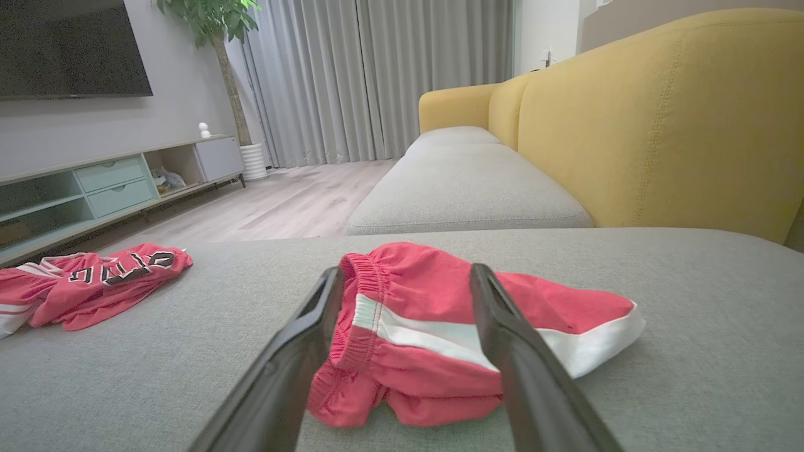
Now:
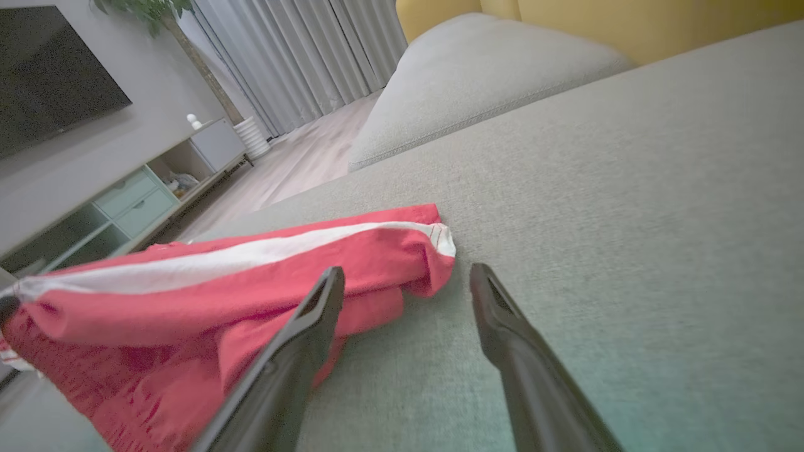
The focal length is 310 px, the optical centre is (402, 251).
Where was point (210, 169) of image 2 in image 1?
[202, 177]
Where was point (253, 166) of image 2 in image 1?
[244, 187]
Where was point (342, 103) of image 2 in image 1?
[347, 160]
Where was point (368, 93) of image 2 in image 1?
[373, 159]
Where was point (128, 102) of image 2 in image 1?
[149, 93]
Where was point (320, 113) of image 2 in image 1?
[325, 161]
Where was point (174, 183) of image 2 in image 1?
[162, 179]
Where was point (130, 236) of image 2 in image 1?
[96, 215]
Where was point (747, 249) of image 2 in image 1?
[620, 384]
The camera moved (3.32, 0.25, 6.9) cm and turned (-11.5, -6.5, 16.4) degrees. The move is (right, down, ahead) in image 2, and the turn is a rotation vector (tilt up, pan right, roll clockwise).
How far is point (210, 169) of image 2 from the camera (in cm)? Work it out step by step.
Match in image 1: (202, 177)
Lens distortion: small
With the camera's turn undone = (202, 177) rotated by (11.5, 6.5, -16.4) degrees = (219, 171)
Parallax in x = 219 − 210 = 9 px, too small to triangulate
Depth by eye ≈ 253.3 cm
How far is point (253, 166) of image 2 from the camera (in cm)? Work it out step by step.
Match in image 1: (244, 187)
Lens distortion: small
With the camera's turn undone = (244, 187) rotated by (11.5, 6.5, -16.4) degrees = (259, 168)
Parallax in x = 259 − 253 = 6 px, too small to triangulate
Depth by eye ≈ 300.7 cm
